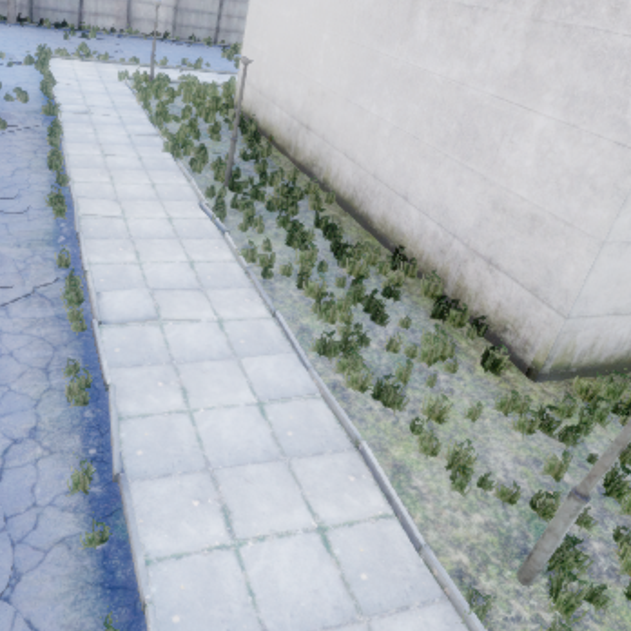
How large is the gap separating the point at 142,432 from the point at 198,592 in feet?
6.98

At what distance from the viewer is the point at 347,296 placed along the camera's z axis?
416 inches

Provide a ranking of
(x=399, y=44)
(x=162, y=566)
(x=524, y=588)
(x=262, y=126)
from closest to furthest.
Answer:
(x=162, y=566)
(x=524, y=588)
(x=399, y=44)
(x=262, y=126)

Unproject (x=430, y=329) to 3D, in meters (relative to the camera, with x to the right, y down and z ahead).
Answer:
(2.00, 0.17, 11.12)

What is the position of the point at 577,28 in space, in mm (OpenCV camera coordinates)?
(3882, -4375, 8969)

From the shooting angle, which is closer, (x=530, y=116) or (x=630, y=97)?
(x=630, y=97)

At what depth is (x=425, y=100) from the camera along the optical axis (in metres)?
12.1

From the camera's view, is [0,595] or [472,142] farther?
[472,142]

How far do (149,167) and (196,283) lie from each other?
5999 millimetres

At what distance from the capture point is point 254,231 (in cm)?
1298

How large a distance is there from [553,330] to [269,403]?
4.76 meters

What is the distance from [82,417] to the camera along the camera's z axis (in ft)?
23.8

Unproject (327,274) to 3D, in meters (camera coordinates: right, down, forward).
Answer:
(0.17, -0.89, 12.00)

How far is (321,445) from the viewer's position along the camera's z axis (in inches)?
314

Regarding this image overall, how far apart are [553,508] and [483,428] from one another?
1486 millimetres

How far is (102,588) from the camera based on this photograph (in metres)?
5.64

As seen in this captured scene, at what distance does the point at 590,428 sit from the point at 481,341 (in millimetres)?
2229

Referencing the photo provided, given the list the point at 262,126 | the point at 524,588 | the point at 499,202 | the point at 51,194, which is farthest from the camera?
the point at 262,126

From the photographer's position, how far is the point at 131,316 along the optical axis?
9176 mm

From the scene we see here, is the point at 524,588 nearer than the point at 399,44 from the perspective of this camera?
Yes

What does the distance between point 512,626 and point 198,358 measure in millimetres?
4923

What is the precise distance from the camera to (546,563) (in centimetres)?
688

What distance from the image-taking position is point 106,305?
9299mm
